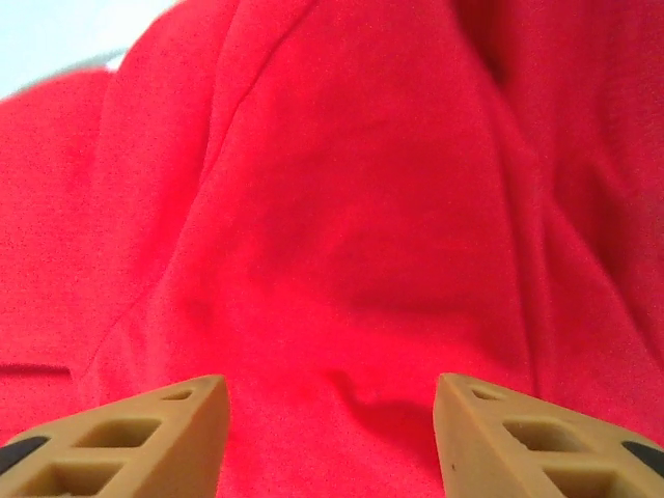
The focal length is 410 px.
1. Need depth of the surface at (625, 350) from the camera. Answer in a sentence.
The camera sees the surface at (625, 350) at a depth of 0.121 metres.
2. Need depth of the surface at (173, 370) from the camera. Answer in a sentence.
The camera sees the surface at (173, 370) at a depth of 0.157 metres.
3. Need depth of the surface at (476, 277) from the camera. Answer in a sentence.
The camera sees the surface at (476, 277) at a depth of 0.125 metres.
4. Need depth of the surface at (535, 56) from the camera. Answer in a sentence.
The camera sees the surface at (535, 56) at a depth of 0.114 metres.
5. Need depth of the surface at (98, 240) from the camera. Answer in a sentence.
The camera sees the surface at (98, 240) at a depth of 0.172 metres.
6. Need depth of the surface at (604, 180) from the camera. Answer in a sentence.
The camera sees the surface at (604, 180) at a depth of 0.115 metres.
